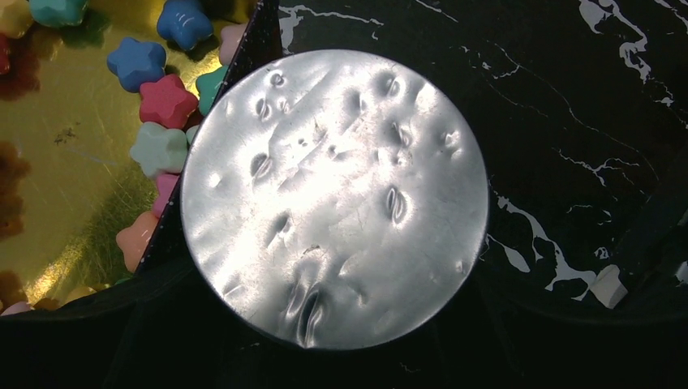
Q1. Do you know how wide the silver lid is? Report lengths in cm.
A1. Edge to edge, the silver lid spans 7.3 centimetres.

